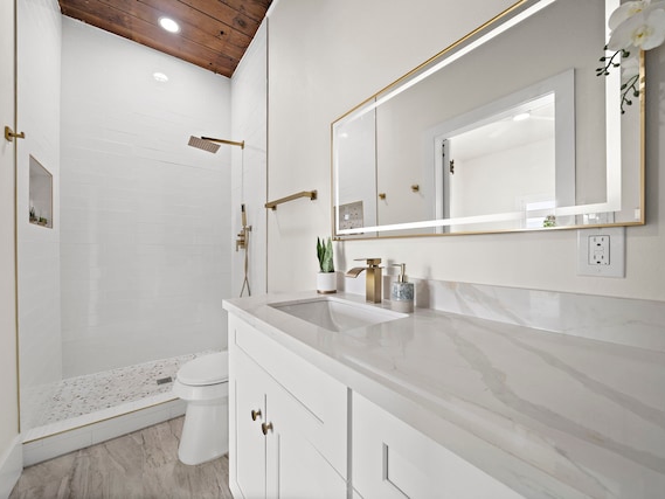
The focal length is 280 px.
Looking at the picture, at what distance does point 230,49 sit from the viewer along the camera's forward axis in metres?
2.36

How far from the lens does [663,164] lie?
561 mm

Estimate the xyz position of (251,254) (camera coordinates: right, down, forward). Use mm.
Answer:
(-688, 39, 2343)

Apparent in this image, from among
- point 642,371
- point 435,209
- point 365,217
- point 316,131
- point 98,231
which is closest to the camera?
point 642,371

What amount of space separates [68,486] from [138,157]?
2.20m

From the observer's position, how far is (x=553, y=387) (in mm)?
400

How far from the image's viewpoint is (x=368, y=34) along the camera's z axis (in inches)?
47.1

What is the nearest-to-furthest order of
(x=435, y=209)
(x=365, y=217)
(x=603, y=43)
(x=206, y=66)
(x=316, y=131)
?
(x=603, y=43)
(x=435, y=209)
(x=365, y=217)
(x=316, y=131)
(x=206, y=66)

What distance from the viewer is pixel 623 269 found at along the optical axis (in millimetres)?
600

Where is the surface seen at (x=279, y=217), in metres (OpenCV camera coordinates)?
(-0.36, -0.22, 1.89)

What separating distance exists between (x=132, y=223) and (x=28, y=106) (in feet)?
3.26

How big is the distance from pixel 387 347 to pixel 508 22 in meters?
0.90

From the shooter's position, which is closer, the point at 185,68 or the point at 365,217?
the point at 365,217

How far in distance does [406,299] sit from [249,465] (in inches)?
31.2

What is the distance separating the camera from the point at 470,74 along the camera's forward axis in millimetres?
854

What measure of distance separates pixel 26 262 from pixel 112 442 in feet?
3.59

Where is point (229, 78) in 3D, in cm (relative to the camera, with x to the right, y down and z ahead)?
(-104, -172, 278)

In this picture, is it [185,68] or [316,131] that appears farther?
[185,68]

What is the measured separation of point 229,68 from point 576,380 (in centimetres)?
321

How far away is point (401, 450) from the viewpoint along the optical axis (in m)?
0.42

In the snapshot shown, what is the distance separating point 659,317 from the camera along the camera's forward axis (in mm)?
550

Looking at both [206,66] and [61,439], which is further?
[206,66]

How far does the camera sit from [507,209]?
30.6 inches
